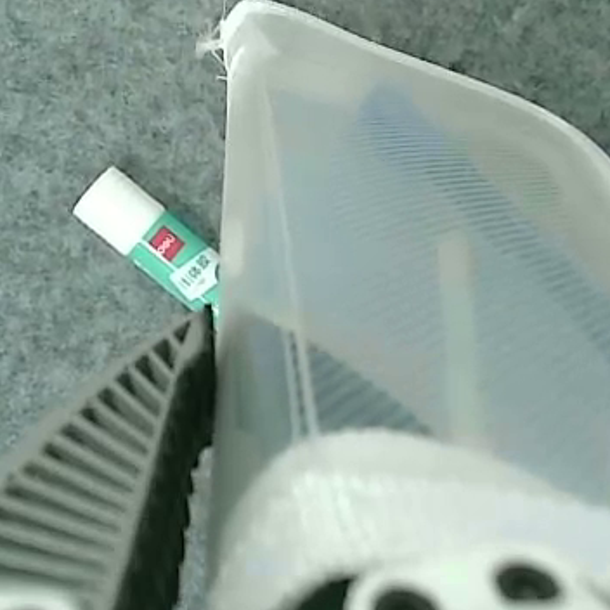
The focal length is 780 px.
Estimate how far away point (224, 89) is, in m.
0.255
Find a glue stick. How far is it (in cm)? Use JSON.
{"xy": [115, 207], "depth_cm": 23.7}
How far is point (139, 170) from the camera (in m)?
0.254
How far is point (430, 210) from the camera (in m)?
0.216
